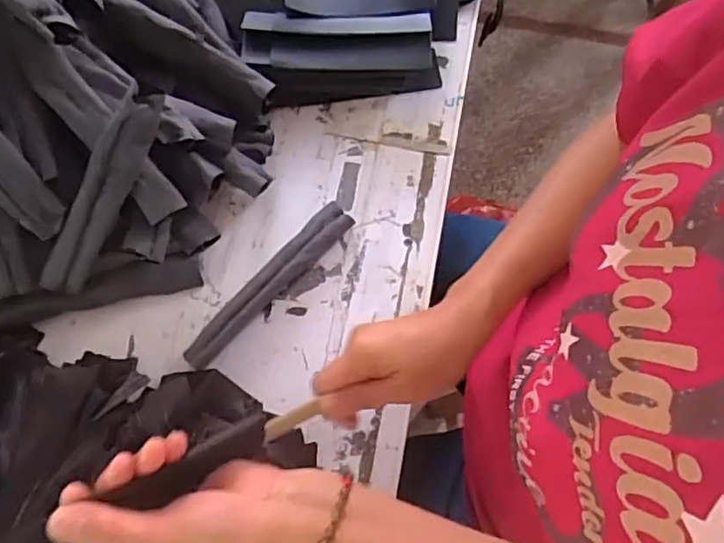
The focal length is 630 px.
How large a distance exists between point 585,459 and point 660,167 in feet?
0.514

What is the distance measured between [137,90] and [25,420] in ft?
0.888

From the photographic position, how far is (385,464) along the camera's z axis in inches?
20.44

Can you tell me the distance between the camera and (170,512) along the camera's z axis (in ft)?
1.148

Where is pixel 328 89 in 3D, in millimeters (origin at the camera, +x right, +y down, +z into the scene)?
(-33, -178, 619)

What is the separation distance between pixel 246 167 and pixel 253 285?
11.3 cm

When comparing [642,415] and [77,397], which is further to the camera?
[77,397]

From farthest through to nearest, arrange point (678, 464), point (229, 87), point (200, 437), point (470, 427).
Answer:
point (229, 87)
point (470, 427)
point (200, 437)
point (678, 464)

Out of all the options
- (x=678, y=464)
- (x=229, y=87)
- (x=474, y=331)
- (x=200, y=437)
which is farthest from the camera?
(x=229, y=87)

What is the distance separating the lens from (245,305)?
53.7 centimetres

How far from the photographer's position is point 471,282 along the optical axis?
45.4cm

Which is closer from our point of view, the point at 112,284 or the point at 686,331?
the point at 686,331

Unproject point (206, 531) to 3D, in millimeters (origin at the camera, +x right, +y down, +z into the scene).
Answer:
(-85, 142, 347)

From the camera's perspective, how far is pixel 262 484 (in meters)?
0.372

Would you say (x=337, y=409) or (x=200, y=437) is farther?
(x=200, y=437)

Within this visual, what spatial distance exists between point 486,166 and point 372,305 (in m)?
1.070

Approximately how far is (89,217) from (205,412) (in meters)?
0.180

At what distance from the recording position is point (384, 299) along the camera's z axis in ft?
1.869

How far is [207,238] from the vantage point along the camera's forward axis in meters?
0.574

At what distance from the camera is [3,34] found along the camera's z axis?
502mm

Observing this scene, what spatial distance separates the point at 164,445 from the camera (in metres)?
0.351

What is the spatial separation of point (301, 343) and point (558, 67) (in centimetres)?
134.5

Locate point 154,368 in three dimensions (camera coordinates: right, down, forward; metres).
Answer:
(-0.178, 0.083, 0.548)
